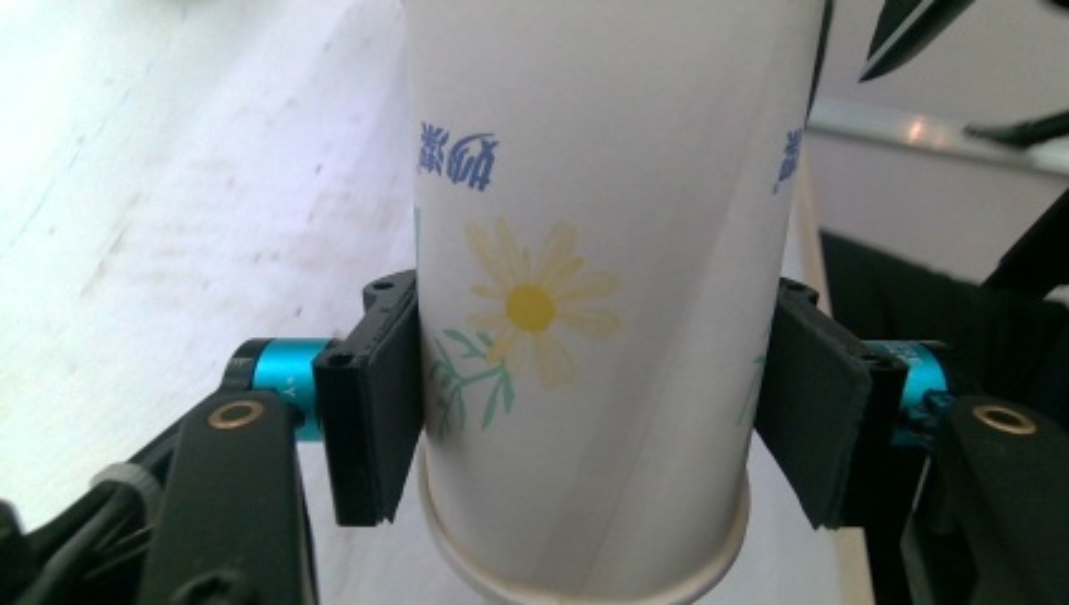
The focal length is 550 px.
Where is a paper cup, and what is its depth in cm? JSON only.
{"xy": [611, 112], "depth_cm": 5.3}
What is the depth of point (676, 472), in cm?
6.6
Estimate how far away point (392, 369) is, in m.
0.07
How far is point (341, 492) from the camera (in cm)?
6.7
